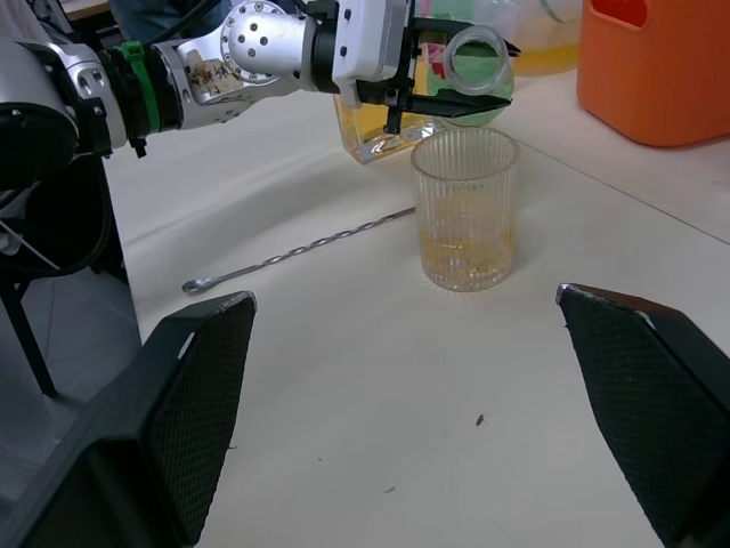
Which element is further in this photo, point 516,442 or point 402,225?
point 402,225

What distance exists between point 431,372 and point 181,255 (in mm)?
256

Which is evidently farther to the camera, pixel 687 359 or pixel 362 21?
pixel 362 21

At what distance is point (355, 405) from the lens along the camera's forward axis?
26.8cm

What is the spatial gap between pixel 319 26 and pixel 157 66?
0.119 metres

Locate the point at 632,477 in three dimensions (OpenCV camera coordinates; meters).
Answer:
(0.047, 0.036, 0.077)

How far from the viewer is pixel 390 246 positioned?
0.369 meters

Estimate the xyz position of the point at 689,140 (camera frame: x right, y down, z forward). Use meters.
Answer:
(0.296, -0.118, 0.401)

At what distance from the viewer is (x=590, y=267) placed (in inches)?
12.51

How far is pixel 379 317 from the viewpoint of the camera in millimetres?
315

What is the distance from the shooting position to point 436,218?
296 millimetres

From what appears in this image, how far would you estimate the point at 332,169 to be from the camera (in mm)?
474

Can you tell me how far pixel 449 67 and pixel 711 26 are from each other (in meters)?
0.220

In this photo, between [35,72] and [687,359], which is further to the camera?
[35,72]

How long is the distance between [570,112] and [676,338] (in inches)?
19.30

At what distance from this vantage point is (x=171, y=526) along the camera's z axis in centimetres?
6.4

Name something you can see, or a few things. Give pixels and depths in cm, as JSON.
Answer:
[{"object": "square bottle", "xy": [367, 128], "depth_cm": 45.3}]

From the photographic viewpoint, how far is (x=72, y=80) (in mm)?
284
